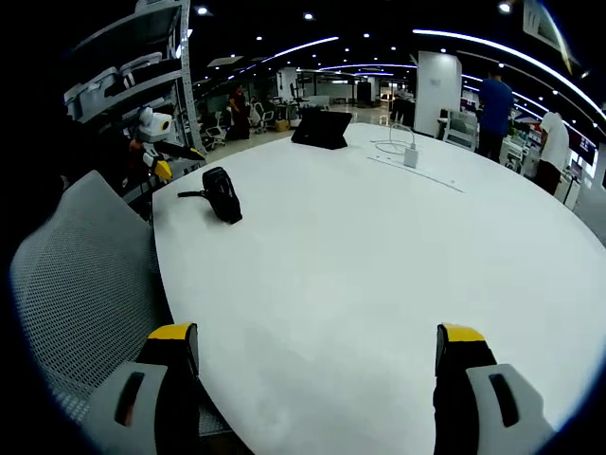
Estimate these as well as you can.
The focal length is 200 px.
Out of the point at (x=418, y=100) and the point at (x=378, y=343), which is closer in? The point at (x=378, y=343).
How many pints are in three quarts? There are six pints in three quarts.
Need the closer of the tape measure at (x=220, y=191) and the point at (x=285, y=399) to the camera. The point at (x=285, y=399).
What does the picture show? A fisheye view of a white table with a few dark objects and a white cable on it, in an office with people and chairs in the background.
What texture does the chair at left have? fine mesh
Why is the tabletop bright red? The tabletop is actually white, not red.
